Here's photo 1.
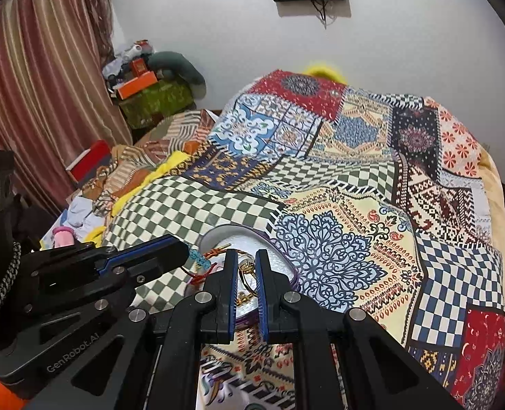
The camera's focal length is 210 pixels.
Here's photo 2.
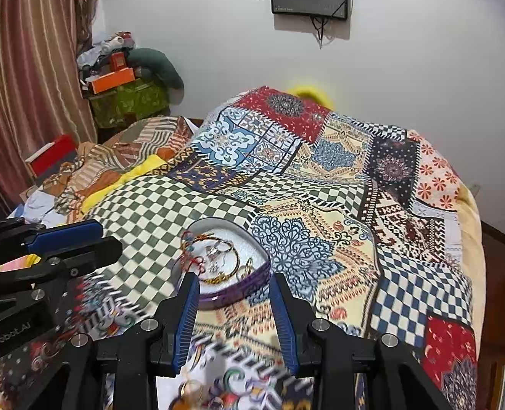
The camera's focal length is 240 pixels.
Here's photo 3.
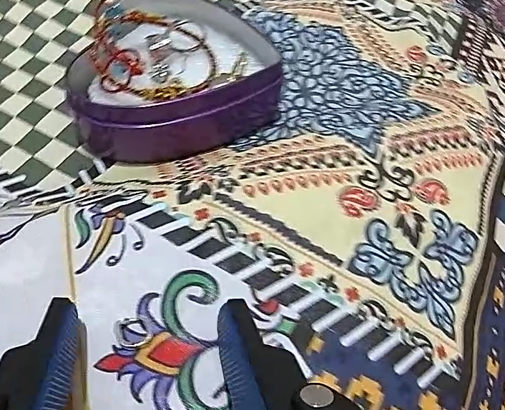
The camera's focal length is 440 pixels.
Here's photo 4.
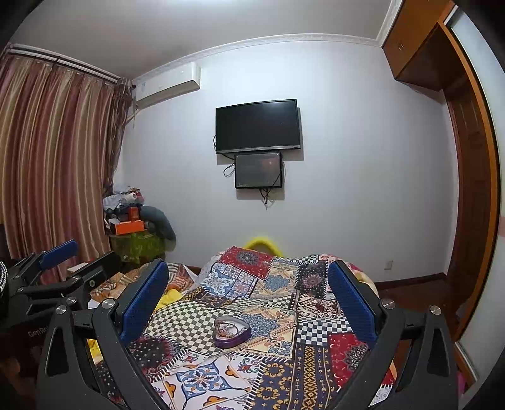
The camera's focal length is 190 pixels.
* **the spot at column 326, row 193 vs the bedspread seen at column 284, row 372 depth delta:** 123.0 cm.
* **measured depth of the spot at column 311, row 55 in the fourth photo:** 136.0 cm.
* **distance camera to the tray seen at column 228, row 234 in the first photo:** 20.6 cm.
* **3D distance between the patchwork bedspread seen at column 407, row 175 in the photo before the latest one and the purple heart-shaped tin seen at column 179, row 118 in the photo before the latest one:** 10.0 cm.
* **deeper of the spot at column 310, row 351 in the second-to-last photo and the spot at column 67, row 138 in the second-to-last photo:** The spot at column 67, row 138 in the second-to-last photo.
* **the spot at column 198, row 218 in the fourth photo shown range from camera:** 183.2 cm.
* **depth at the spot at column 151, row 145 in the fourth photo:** 190.2 cm.
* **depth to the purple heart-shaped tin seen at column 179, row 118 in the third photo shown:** 18.1 cm.
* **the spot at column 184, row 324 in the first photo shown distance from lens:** 6.2 cm.
